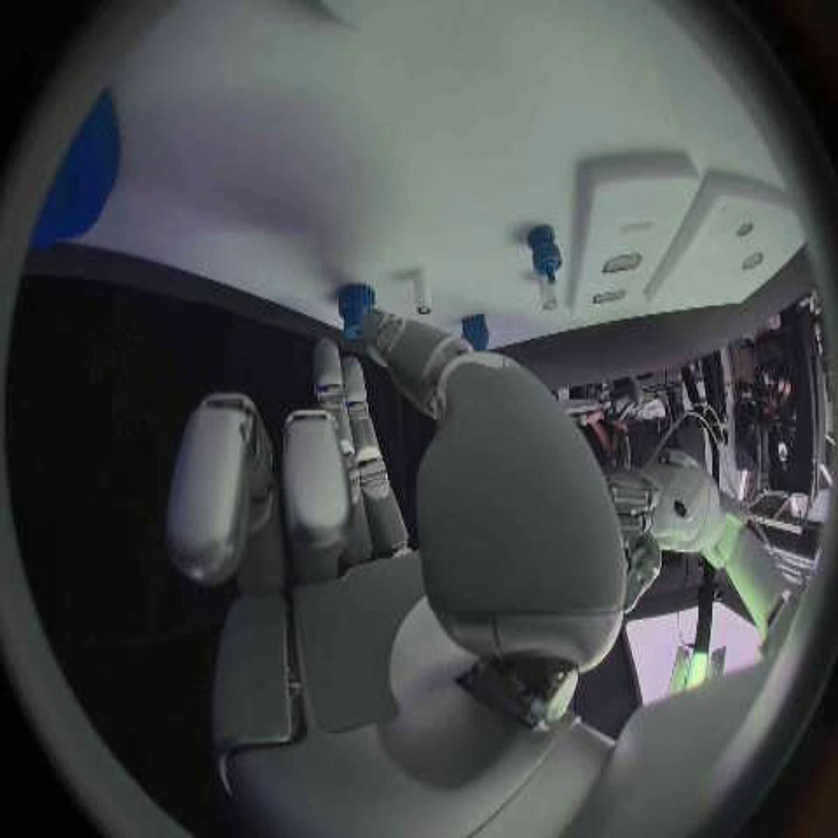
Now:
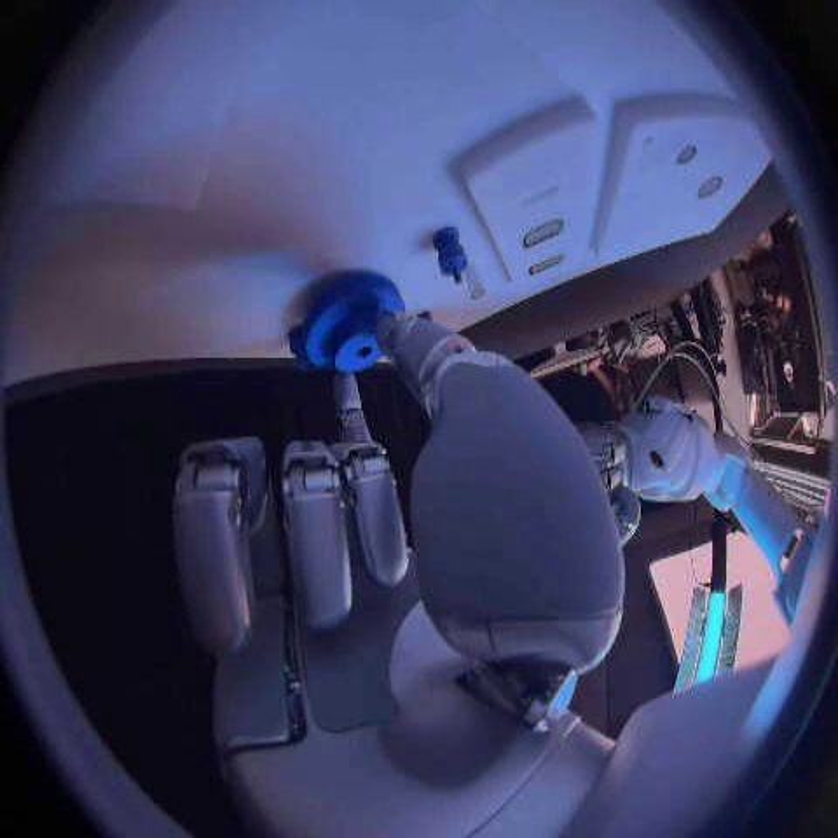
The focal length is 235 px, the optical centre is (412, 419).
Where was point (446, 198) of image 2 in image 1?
[562, 196]
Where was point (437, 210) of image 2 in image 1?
[546, 207]
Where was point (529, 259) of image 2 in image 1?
[600, 286]
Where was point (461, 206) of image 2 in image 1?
[569, 211]
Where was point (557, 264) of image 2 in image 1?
[618, 299]
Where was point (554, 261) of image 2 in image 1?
[616, 295]
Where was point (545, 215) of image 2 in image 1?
[631, 247]
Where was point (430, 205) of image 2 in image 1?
[547, 196]
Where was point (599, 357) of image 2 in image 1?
[600, 410]
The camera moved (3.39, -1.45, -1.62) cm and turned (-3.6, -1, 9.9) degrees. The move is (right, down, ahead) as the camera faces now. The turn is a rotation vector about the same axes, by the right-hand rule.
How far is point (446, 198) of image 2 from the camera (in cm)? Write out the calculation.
Same point in image 1: (562, 196)
Lens distortion: too large to triangulate
Depth by eye ≈ 7.7 cm
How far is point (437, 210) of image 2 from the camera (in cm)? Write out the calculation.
Same point in image 1: (546, 207)
Lens distortion: too large to triangulate
Depth by eye ≈ 8.2 cm
